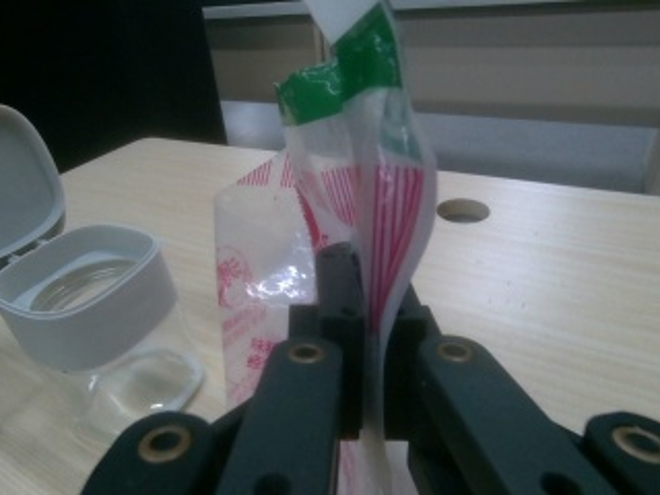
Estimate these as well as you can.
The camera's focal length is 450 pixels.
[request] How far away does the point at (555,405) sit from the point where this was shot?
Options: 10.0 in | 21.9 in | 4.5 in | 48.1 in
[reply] 10.0 in
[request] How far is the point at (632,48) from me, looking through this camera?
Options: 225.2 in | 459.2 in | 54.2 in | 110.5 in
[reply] 54.2 in
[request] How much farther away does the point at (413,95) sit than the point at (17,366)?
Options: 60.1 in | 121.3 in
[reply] 60.1 in
